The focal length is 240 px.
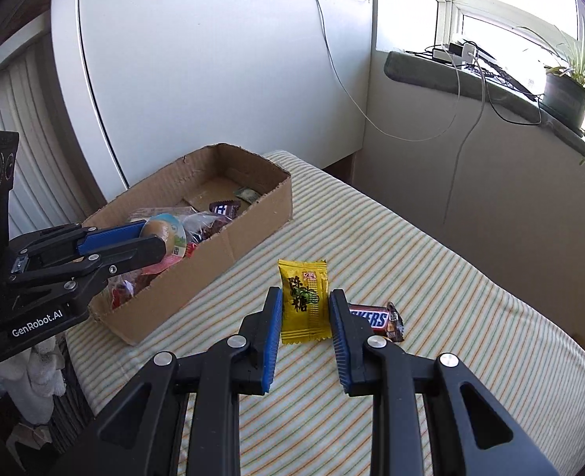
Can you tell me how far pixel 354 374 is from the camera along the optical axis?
0.066m

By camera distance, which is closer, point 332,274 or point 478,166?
point 332,274

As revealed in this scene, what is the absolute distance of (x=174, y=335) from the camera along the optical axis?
0.663ft

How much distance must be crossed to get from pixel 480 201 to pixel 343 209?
41.0 cm

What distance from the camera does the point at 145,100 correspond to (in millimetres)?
250

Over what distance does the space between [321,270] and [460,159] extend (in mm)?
535

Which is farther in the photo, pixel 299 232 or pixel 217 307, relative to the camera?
pixel 299 232

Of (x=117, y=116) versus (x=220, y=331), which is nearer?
(x=220, y=331)

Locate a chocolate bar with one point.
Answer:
(376, 320)

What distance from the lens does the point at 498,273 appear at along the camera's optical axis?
47.4 cm

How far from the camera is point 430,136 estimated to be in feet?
1.589

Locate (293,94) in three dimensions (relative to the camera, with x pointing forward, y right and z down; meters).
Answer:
(0.421, -0.001, -0.283)

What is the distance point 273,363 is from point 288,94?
0.465 m

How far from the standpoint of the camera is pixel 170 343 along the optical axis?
0.197 m

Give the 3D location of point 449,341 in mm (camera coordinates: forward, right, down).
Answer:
(182, 150, 101)

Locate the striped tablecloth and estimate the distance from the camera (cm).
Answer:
(459, 301), 20.8 cm

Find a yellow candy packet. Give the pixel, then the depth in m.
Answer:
(304, 301), 0.117 m

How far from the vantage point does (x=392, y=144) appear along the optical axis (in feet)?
1.929

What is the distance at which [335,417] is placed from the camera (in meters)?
0.152

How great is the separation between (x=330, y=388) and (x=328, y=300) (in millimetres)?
107
